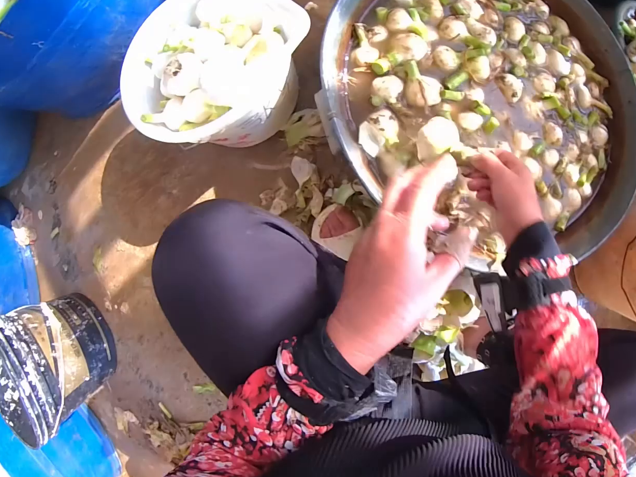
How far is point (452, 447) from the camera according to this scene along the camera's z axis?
18.8 centimetres

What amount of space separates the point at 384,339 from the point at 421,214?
0.10 meters

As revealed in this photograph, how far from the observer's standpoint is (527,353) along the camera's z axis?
0.836ft

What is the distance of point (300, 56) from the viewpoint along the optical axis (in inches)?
23.68

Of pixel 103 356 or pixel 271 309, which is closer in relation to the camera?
pixel 271 309

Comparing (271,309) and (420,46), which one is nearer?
(271,309)

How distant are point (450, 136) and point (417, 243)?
23.9cm

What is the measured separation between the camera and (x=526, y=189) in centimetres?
29.2

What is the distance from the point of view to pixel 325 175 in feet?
2.00

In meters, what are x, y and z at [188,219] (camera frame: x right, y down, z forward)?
(-0.103, -0.016, 0.235)

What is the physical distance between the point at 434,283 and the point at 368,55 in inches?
15.65

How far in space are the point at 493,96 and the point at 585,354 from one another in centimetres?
42.8

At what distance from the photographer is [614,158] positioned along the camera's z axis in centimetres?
40.2

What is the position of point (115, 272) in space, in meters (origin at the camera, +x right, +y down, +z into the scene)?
(-0.515, 0.078, 0.678)

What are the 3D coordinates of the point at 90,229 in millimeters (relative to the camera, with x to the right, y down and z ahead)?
(-597, -29, 670)

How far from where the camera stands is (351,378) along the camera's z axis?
21.4 cm

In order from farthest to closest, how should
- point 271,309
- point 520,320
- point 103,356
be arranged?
point 103,356
point 520,320
point 271,309

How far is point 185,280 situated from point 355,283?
5.23 inches

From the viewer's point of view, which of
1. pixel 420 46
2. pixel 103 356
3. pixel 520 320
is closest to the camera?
pixel 520 320

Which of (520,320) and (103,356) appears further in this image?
(103,356)

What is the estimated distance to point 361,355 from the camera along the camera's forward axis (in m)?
0.21

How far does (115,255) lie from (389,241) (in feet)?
2.36

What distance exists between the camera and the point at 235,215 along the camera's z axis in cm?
24.4
